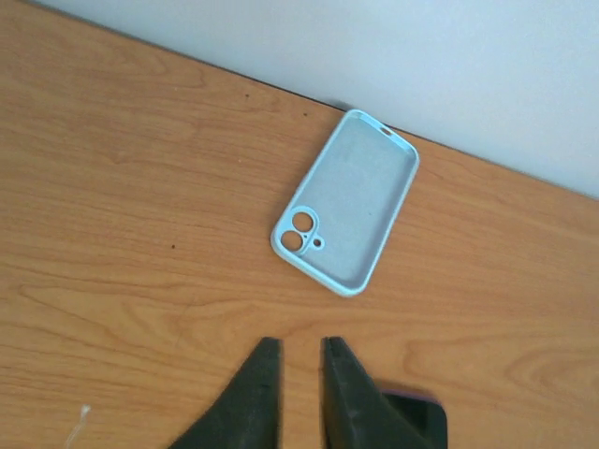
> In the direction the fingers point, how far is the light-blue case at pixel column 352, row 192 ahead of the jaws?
20.2 cm.
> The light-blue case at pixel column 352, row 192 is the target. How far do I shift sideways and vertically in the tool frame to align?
4.0 cm right, 2.6 cm down.
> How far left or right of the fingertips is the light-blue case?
4.0 cm right.
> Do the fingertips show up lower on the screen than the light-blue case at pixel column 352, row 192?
Yes.
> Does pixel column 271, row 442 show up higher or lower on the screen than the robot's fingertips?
Lower.
